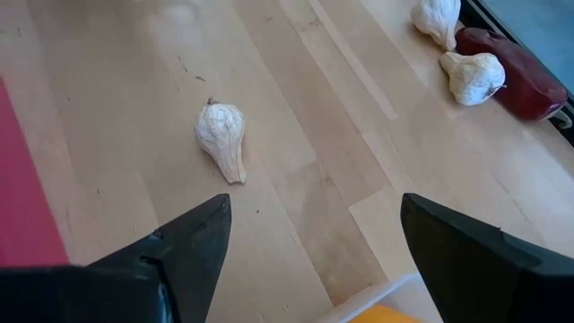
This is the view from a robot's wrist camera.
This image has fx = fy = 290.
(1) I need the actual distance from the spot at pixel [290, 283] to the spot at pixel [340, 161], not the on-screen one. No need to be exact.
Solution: 0.11 meters
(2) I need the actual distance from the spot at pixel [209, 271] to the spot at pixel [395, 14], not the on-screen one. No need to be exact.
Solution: 0.35 meters
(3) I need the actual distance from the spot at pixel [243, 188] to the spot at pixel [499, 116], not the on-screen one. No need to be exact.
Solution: 0.27 meters
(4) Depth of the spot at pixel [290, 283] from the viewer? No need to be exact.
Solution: 0.22 meters
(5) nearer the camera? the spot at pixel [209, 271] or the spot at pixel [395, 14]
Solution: The spot at pixel [209, 271]
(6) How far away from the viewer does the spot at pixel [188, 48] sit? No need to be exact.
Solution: 0.29 meters
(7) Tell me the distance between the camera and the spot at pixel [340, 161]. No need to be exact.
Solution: 0.26 meters
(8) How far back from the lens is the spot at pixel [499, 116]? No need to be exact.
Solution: 0.29 meters
